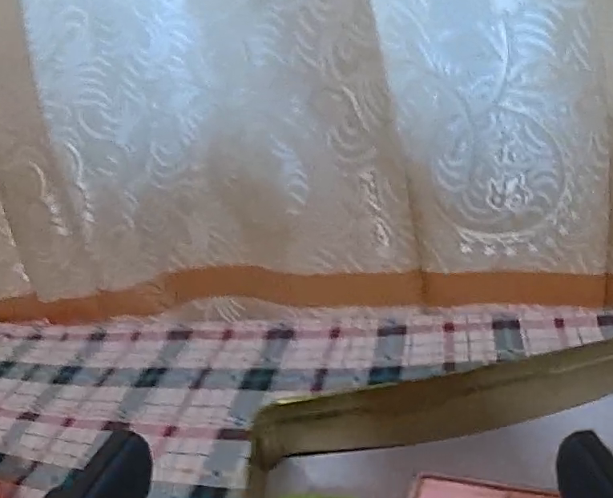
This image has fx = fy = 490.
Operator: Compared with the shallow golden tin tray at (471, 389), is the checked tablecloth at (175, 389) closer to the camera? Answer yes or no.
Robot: no
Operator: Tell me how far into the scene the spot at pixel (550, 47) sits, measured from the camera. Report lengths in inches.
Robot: 10.5 in
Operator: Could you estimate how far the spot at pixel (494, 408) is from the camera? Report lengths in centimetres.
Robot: 22.8 cm
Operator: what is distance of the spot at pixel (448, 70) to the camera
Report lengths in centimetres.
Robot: 29.8 cm
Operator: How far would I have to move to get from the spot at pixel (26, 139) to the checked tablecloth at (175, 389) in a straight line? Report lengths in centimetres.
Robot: 24.3 cm
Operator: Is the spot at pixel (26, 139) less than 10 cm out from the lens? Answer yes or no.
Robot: no
